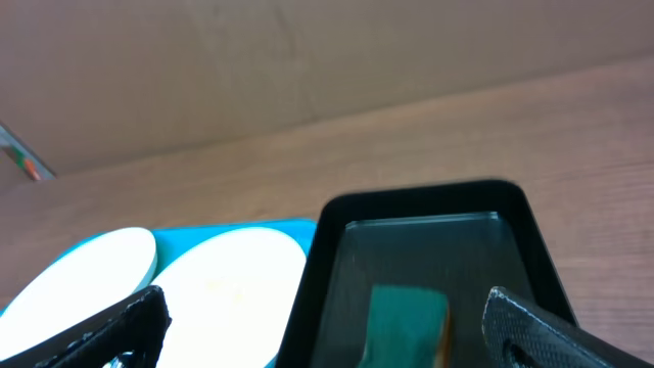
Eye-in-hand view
1. The white plate at (x=230, y=282) sits on which side of the fingers, left or right?
Left!
2. How far must you still advance to be level with the white plate at (x=230, y=282)? In inches, please.
8.0 inches.
3. how far forward must the claw go to be level with the green sponge
In inches, please.
Around 3.5 inches forward.
4. The gripper needs to line up with the green sponge; what side-to-side move does that take? In inches, please.
About 2.2 inches to the right.
5. What side-to-side motion aligns the claw with the black tray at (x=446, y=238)? In inches, please.
4.5 inches to the right.
6. How much distance separates the camera from the black tray? In inches, please.
Its depth is about 12.5 inches.
7. How far is the green sponge displaced vertically from the end effector's aim, in the end effector frame? In inches, please.
4.6 inches down relative to the gripper axis.
